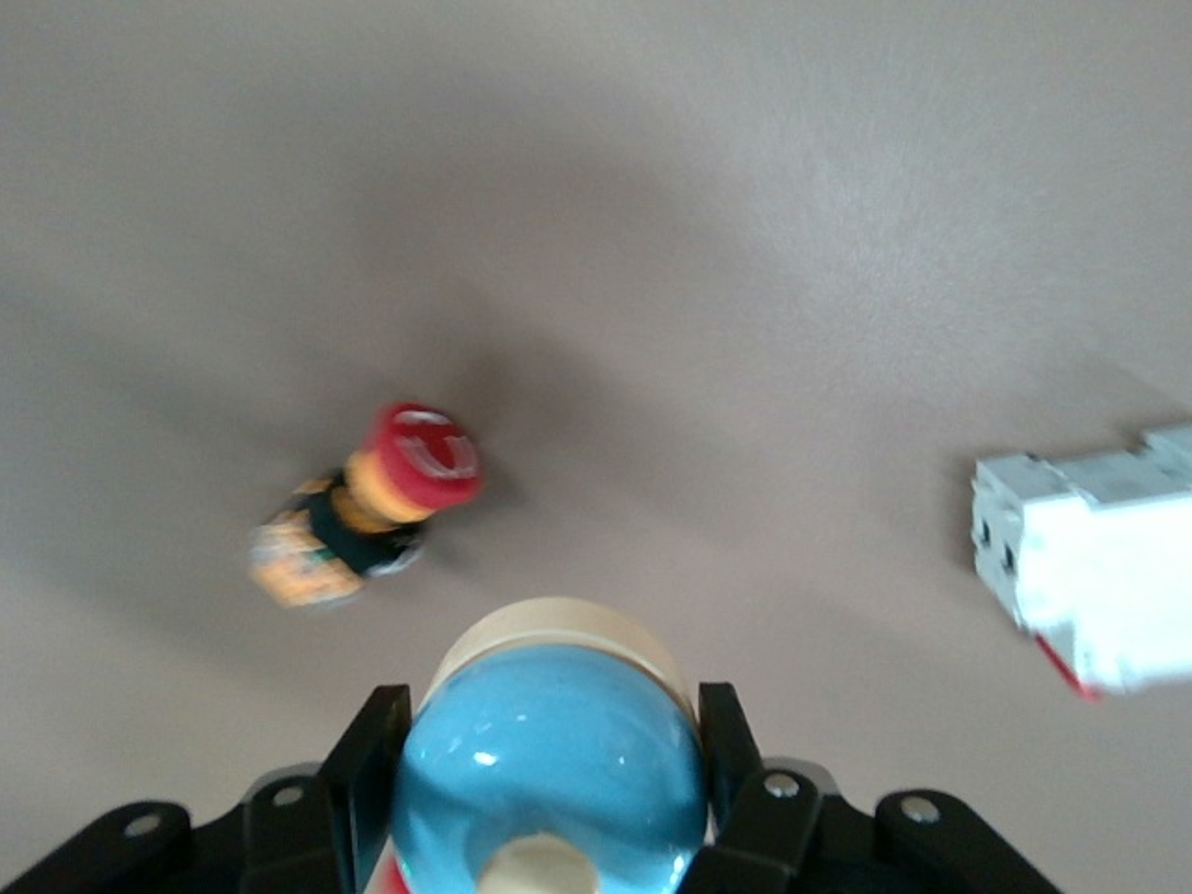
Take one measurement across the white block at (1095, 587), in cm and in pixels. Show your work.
Real size ~ 7.3 cm
Opposite edges: (1077, 456), (1111, 692)
Apparent size = sqrt((1111 - 1077)**2 + (692 - 456)**2) = 238 px
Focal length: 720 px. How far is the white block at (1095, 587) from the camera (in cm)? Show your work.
Distance = focal length * real size / apparent size = 720 * 7.3 / 238 = 22.1 cm
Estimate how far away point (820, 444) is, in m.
0.238
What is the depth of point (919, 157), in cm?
20.5
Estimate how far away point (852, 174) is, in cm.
20.8
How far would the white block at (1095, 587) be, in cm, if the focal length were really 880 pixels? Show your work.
Distance = focal length * real size / apparent size = 880 * 7.3 / 238 = 27.0 cm
